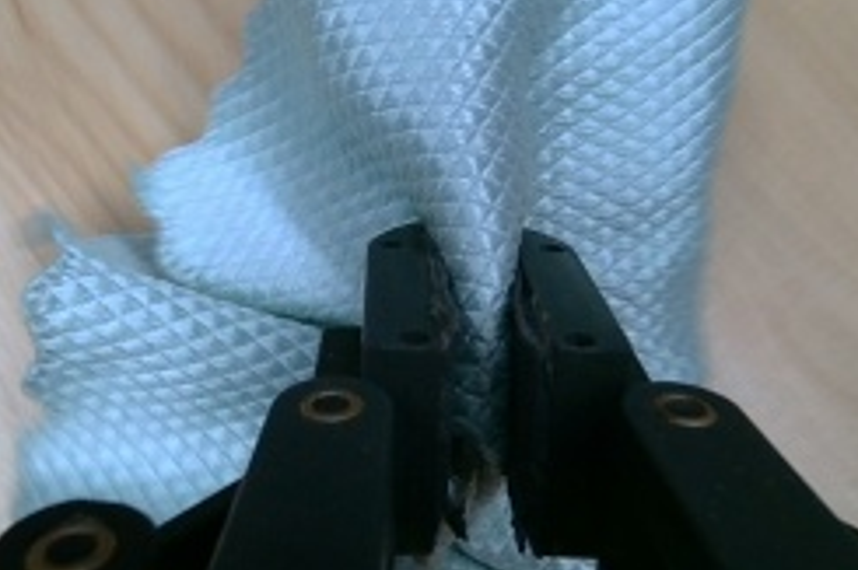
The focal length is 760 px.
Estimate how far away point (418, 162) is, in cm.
9.2
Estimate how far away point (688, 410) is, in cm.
7.1
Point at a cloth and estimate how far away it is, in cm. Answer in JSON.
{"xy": [502, 75], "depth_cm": 9.0}
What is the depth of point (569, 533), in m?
0.075
